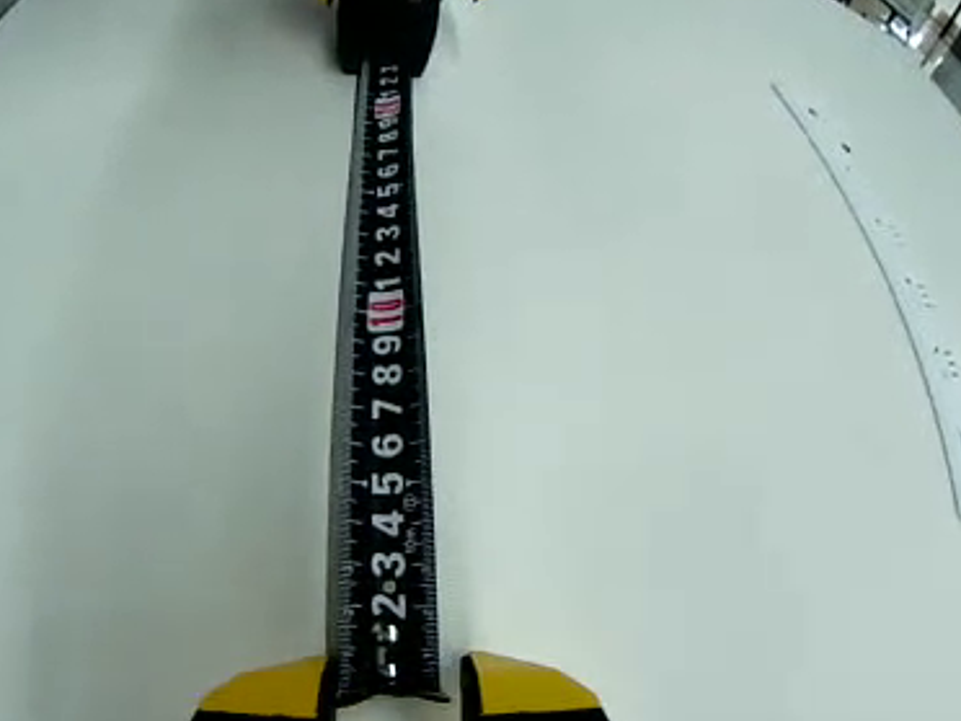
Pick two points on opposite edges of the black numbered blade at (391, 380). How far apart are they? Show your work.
True size ≈ 2.3 cm
Endpoints: (339, 383), (424, 379)
Size in the image = √((424 - 339)² + (383 - 379)²) = 85 px
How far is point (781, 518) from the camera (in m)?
0.148
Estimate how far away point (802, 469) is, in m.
0.155
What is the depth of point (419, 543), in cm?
12.5
